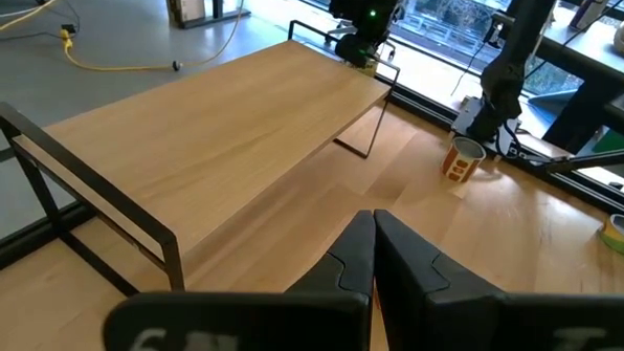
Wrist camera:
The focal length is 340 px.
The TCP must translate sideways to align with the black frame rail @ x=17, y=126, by 265 mm left.
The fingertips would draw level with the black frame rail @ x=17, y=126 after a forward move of 164 mm.
